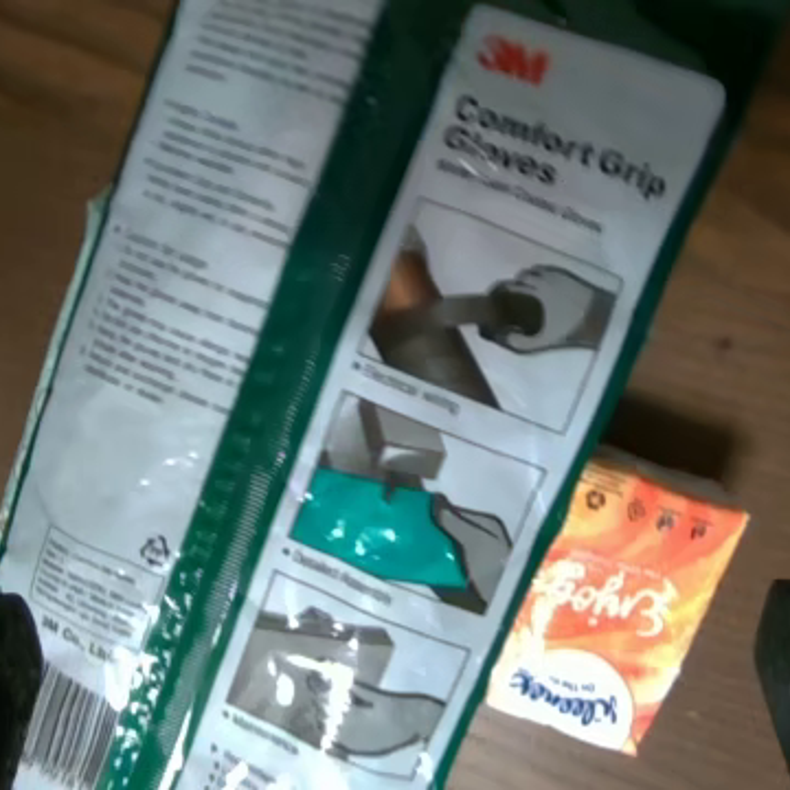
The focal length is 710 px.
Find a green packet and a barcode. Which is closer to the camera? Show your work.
Green packet: at (387, 227), depth ≈ 16.5 cm
Barcode: at (75, 716), depth ≈ 19.0 cm
Depths: 16.5 < 19.0
Answer: green packet
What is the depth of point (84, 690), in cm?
18.8
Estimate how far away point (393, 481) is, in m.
0.167
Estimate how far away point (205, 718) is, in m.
0.181
